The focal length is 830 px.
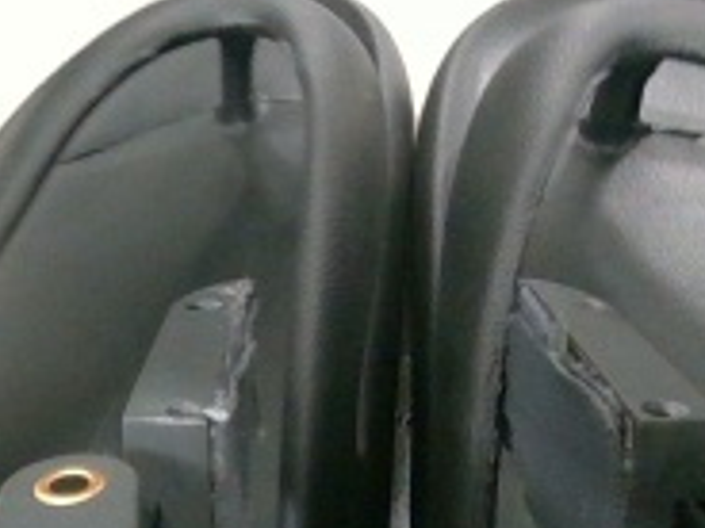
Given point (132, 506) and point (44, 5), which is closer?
point (132, 506)

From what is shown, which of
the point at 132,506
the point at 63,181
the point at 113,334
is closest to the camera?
the point at 132,506

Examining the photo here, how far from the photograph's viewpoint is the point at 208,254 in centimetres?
17.7

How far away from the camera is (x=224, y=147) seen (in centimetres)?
19.1

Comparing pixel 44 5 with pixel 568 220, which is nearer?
pixel 568 220

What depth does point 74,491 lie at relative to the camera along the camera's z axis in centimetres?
7.0

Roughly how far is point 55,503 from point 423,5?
22.6 cm

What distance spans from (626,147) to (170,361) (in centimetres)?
13.2

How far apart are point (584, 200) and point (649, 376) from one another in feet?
0.339

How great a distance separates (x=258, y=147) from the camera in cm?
18.9

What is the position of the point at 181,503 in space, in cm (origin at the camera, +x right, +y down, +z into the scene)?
(-1.5, 2.1, 7.2)

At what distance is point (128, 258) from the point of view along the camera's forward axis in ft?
0.592

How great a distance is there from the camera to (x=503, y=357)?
0.319 feet

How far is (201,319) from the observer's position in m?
0.092

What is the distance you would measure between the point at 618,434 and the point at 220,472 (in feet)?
0.118

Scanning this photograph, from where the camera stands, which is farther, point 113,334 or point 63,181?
point 63,181

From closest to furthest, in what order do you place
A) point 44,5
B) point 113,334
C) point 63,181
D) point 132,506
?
point 132,506, point 113,334, point 63,181, point 44,5

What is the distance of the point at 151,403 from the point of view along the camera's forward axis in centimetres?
7.6

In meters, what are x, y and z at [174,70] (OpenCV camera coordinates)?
(-0.044, -0.047, 0.204)

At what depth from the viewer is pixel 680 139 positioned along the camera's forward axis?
18.3 centimetres

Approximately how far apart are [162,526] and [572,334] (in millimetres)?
45

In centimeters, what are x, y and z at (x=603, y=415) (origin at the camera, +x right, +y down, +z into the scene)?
(2.3, 1.4, 7.7)
